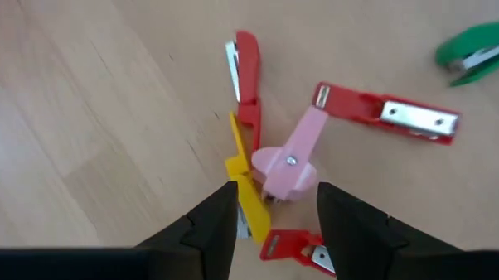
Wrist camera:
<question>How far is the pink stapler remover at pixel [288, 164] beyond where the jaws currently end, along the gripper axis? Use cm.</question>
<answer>around 1.3 centimeters</answer>
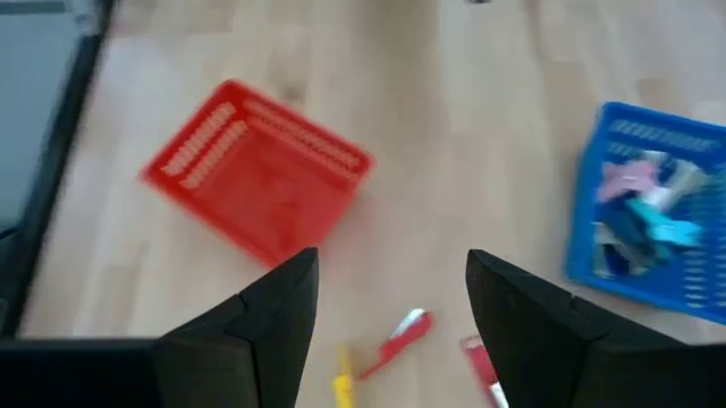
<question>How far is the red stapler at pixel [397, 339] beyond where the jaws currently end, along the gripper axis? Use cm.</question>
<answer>around 13.4 centimeters</answer>
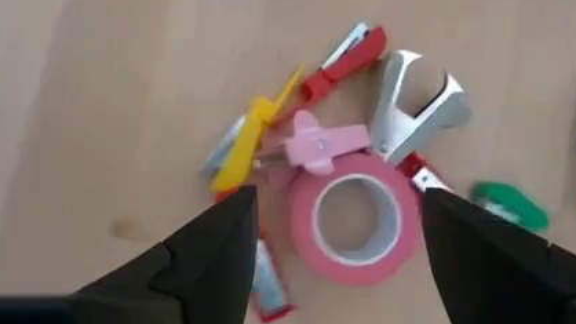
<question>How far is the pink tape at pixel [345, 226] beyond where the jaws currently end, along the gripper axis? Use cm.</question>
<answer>around 10.0 centimeters</answer>
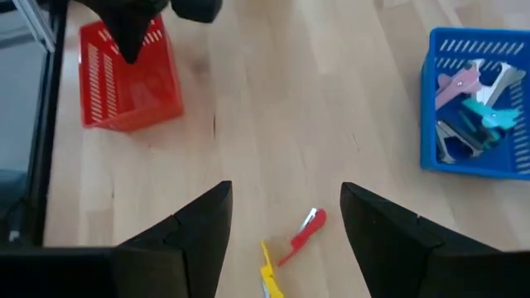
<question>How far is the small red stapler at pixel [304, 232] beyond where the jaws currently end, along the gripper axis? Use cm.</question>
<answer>around 13.6 centimeters</answer>
